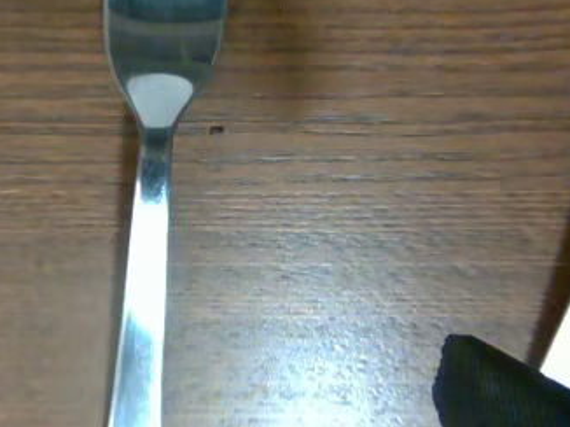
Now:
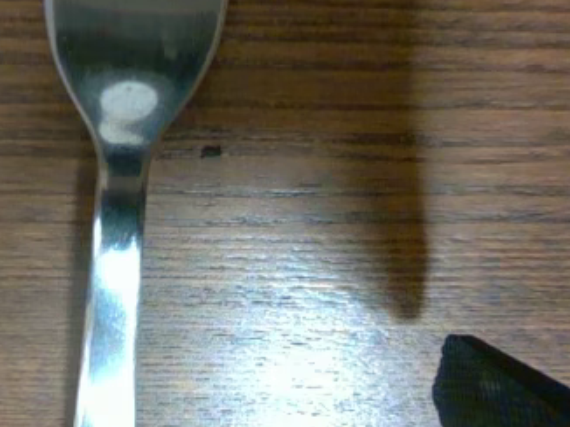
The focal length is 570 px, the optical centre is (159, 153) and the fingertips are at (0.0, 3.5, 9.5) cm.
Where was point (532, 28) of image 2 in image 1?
[435, 41]
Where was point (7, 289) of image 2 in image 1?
[71, 235]
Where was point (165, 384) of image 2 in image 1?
[186, 311]
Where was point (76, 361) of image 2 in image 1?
[120, 294]
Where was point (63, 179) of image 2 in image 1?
[113, 151]
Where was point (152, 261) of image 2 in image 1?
[176, 213]
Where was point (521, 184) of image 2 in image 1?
[441, 152]
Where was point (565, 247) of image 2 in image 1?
[479, 200]
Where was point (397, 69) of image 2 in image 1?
[344, 70]
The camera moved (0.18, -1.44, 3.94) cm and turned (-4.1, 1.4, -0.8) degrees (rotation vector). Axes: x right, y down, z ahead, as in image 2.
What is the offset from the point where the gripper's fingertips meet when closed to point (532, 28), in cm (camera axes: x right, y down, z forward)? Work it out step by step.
Match in image 1: (435, 41)
Lens distortion: small
Corrected for the turn = (435, 41) rotated by (4.1, -1.4, 0.8) degrees = (424, 3)
Parallax in x = 424 - 532 = -108 px
Pixels from centre = 424 - 159 = 265 px
Depth = (focal length × move right - pixels from centre × move ahead) / parallax = (570 × 0.18 - 265 × 3.94) / (-108) = (102.6 - 1044.1) / (-108) = -941.5 / (-108) = 8.7 cm
Right of the camera = (x - centre x) × depth / focal length = (532 - 159) × 8.7 / 570 = 5.7 cm
Down from the camera = (y - centre y) × depth / focal length = (28 - 153) × 8.7 / 570 = -1.9 cm
From the fingertips = (right, down, depth) - fingertips = (5.7, -1.9, 8.7) - (0.0, 3.5, 9.5) = (5.7, -5.4, -0.8) cm
If I closed now, would that point be between the fingertips? no
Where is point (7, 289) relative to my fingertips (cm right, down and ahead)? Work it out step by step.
Match in image 1: (71, 235)
Lens distortion: small
Corrected for the turn = (71, 235) rotated by (4.1, -1.4, 0.8) degrees = (57, 193)
Parallax in y = 193 - 289 = -96 px
Pixels from centre = 193 - 153 = 40 px
Depth = (focal length × move down - pixels from centre × move ahead) / parallax = (570 × (-1.44) - 40 × 3.94) / (-96) = (-820.8 - 157.6) / (-96) = -978.4 / (-96) = 10.2 cm
Right of the camera = (x - centre x) × depth / focal length = (7 - 159) × 10.2 / 570 = -2.7 cm
Down from the camera = (y - centre y) × depth / focal length = (289 - 153) × 10.2 / 570 = 2.4 cm
From the fingertips = (right, down, depth) - fingertips = (-2.7, 2.4, 10.2) - (0.0, 3.5, 9.5) = (-2.7, -1.1, 0.7) cm
If I closed now, would that point be between the fingertips? maybe
